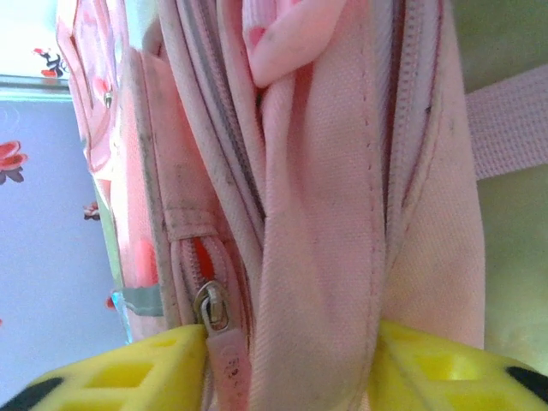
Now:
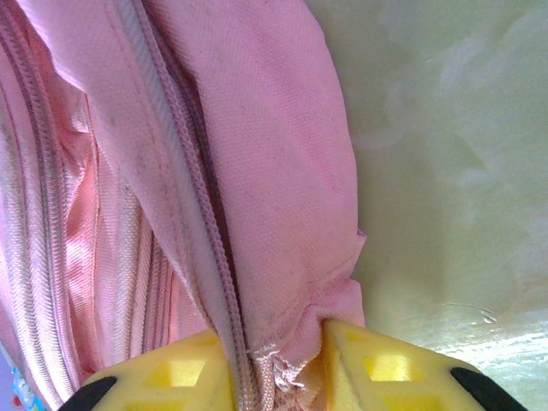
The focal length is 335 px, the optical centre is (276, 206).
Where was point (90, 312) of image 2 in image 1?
out of view
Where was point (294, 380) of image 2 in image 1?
moved
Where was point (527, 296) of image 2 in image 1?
out of view
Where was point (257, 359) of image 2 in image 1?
moved
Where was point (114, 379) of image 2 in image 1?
on the gripper
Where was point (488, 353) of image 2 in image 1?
out of view
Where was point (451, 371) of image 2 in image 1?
on the gripper
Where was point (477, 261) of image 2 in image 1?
out of view
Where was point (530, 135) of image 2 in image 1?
out of view
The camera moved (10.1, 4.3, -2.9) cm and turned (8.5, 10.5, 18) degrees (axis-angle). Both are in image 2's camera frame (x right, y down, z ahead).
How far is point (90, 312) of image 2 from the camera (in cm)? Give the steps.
Same point in image 1: out of view, so can't triangulate
Estimated depth ~ 12.5 cm
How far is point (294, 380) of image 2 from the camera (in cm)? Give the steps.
Same point in image 1: it moved, so can't triangulate
Estimated depth ~ 8.4 cm
